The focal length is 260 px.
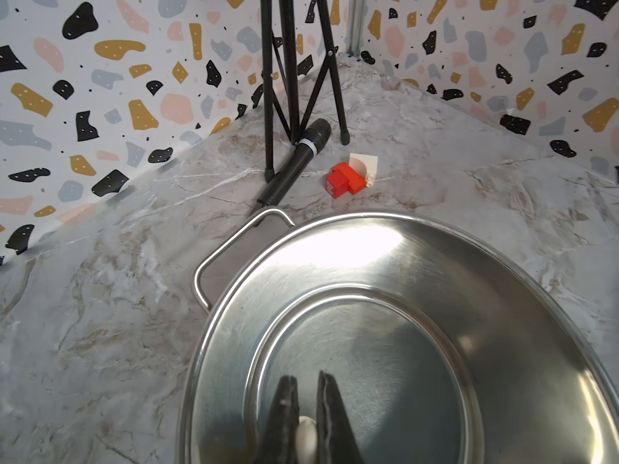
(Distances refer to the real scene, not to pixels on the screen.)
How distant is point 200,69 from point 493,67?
0.576m

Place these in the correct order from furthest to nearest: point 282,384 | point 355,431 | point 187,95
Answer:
point 187,95
point 355,431
point 282,384

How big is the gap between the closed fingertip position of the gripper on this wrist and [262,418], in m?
0.250

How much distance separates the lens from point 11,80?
0.326m

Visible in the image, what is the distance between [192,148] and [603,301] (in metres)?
0.706

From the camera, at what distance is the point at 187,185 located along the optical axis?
0.471 m

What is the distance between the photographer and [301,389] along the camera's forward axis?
303 mm

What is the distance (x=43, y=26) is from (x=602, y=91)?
0.837 m

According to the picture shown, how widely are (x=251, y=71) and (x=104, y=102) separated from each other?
0.907 ft

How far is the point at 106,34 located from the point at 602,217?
78.7cm

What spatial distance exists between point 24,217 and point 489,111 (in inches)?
35.13

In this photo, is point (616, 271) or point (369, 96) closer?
point (616, 271)

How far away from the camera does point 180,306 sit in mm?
358

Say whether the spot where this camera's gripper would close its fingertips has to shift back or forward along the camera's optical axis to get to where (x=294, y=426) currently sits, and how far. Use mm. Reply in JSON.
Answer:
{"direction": "back", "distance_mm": 19}

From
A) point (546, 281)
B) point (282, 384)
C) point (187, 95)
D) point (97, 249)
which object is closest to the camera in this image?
point (282, 384)

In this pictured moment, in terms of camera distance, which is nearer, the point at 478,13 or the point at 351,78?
the point at 478,13

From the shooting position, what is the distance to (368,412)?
290 millimetres

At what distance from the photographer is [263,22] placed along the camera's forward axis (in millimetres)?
317

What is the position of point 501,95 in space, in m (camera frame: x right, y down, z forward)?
(0.404, -0.268, 0.557)

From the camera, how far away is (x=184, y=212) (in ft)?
1.443

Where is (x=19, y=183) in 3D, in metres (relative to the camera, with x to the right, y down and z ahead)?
(-0.421, -0.066, 0.379)

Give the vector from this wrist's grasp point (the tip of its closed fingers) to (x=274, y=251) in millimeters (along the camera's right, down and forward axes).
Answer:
(-29, -38, 123)

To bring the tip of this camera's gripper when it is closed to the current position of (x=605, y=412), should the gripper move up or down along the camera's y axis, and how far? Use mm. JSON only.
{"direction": "down", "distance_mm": 50}

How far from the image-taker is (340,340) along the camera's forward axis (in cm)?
33.0

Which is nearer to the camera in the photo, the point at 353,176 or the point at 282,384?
the point at 282,384

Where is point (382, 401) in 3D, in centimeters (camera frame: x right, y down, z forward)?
(8.5, 18.5, 29.5)

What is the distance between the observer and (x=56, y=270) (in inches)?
15.38
